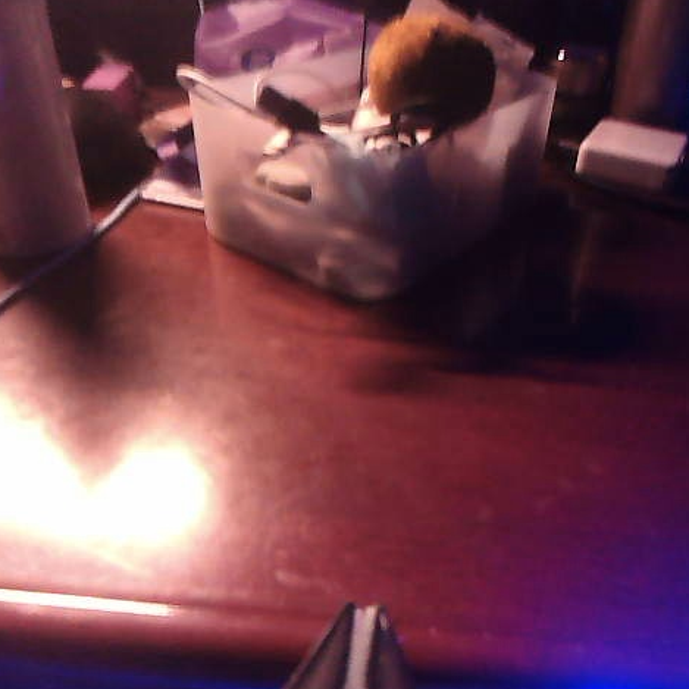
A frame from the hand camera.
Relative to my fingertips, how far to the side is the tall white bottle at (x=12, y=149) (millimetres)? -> left by 212 mm
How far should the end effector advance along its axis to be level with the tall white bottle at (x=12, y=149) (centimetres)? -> 29.2 cm
